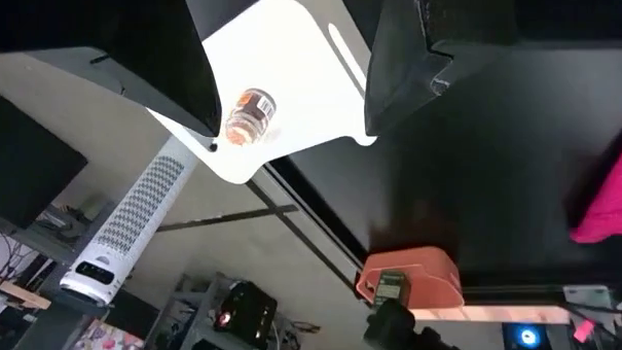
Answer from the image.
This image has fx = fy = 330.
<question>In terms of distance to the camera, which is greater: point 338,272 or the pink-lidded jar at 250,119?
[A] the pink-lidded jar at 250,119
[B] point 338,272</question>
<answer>[B] point 338,272</answer>
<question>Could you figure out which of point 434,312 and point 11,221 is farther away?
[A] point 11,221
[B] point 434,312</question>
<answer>[A] point 11,221</answer>
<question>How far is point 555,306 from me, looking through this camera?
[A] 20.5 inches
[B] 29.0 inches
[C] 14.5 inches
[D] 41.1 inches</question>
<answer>[A] 20.5 inches</answer>
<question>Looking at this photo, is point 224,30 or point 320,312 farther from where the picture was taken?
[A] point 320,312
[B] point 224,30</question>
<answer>[A] point 320,312</answer>
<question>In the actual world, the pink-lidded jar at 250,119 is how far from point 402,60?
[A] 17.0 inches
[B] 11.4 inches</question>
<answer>[B] 11.4 inches</answer>
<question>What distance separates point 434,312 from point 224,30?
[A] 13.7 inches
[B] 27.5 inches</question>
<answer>[B] 27.5 inches</answer>
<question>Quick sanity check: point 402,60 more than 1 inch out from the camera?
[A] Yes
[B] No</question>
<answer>[A] Yes</answer>
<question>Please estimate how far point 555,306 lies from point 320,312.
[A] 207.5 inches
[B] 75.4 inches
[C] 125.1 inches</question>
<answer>[C] 125.1 inches</answer>
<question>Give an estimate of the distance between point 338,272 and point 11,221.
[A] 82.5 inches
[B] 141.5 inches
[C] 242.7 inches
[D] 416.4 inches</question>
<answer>[A] 82.5 inches</answer>
